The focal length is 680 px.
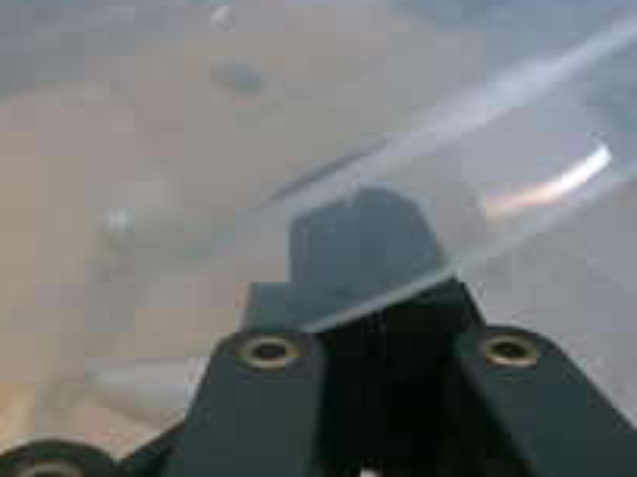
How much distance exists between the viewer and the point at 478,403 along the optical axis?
0.071 m

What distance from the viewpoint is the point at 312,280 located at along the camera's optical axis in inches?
3.69

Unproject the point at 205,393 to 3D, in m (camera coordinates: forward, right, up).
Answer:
(0.070, -0.012, -0.016)

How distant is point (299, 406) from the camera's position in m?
0.068

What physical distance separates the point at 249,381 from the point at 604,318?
349 millimetres

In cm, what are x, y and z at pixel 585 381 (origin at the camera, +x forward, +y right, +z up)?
(7.2, 2.8, -1.5)

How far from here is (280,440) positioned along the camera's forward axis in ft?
0.206

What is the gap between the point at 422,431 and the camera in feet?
0.296

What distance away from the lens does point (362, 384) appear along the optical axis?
0.088m

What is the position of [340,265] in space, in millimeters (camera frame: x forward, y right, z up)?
(94, 3, -4)

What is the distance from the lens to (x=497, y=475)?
0.066 m

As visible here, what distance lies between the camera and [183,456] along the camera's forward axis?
0.060 m

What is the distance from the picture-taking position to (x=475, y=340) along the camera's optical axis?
80 mm
